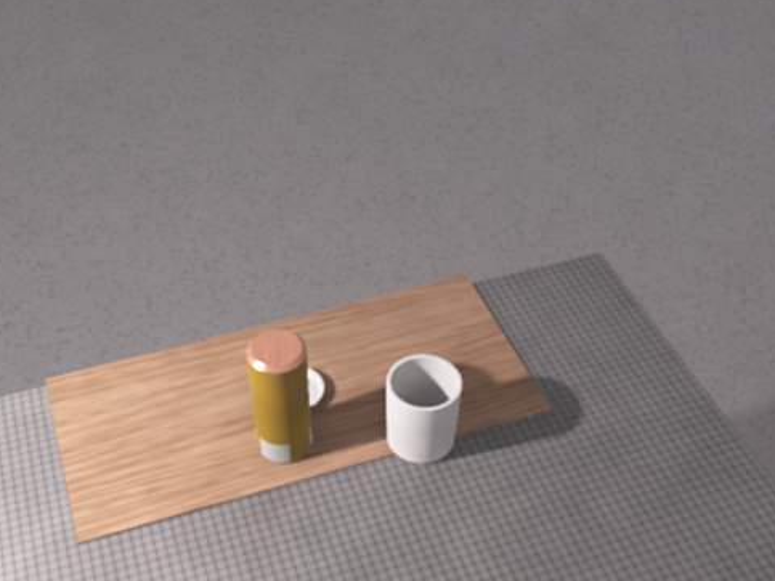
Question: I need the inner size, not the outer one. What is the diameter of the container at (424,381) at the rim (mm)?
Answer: 62

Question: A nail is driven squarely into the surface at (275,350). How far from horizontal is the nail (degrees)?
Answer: 90

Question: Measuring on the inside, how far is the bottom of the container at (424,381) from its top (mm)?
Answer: 74

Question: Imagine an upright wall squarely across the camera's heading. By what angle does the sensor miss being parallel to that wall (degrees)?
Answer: 43

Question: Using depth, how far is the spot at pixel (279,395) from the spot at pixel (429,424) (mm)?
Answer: 140

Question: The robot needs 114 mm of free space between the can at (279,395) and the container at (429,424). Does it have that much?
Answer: no

